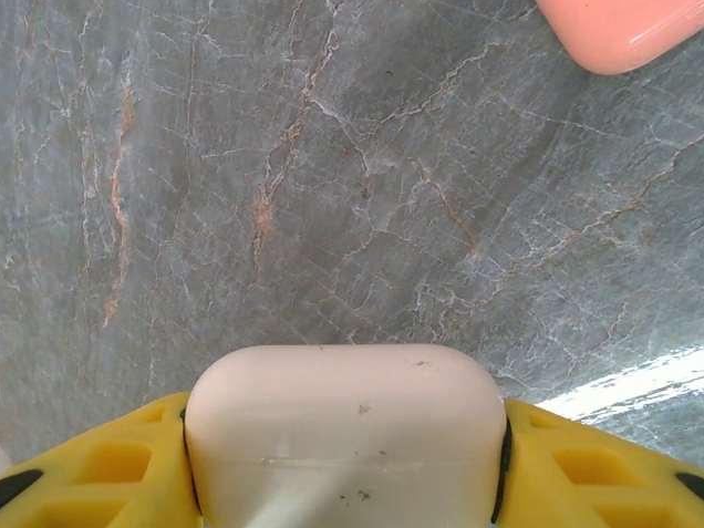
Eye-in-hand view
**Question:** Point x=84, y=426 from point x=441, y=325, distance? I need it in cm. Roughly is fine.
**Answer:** 37

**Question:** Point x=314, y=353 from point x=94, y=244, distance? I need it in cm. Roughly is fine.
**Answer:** 27

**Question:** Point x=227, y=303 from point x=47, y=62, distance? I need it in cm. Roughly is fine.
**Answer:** 18

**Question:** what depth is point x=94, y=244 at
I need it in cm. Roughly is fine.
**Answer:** 29

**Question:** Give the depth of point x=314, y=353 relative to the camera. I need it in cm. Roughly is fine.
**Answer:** 8

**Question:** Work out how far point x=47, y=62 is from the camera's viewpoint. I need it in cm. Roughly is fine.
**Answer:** 25

